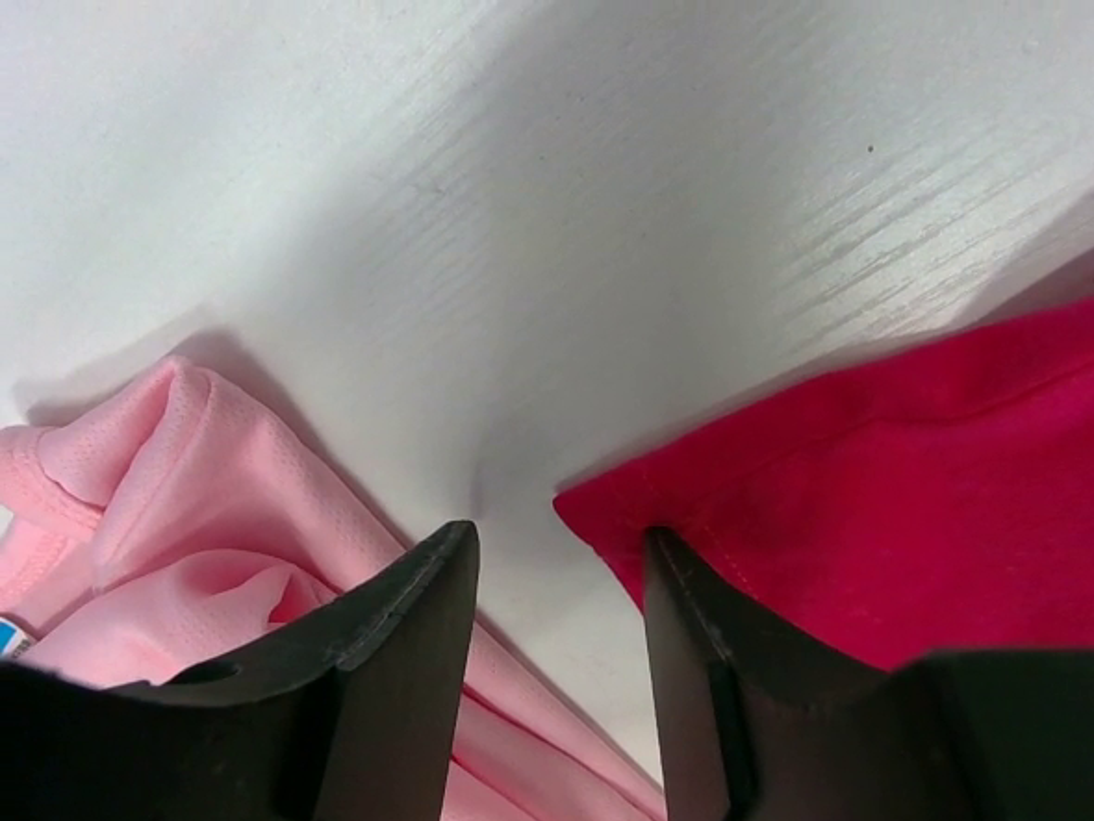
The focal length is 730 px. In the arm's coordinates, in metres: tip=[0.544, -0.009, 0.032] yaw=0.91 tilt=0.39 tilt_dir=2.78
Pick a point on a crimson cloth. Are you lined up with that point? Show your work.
Crimson cloth: at (974, 490)
Spot straight below the gripper: (561, 527)
Gap right in the image ≈ 0.075 m
Gap up in the image ≈ 0.021 m
Image right, in the arm's axes = (cos(yaw), sin(yaw)) = (cos(0.91), sin(0.91)) = (0.614, 0.790)
Image up, in the arm's axes = (-sin(yaw), cos(yaw)) = (-0.790, 0.614)
Move = gap right × image right + gap up × image up = 0.075 × (0.614, 0.790) + 0.021 × (-0.790, 0.614) = (0.029, 0.072) m
Target = tip + move = (0.544, -0.009) + (0.029, 0.072) = (0.573, 0.063) m
Distance to move = √(0.029² + 0.072²) = 0.078 m
Lined up (within 0.02 m)? 0.078 ≥ 0.02, so no
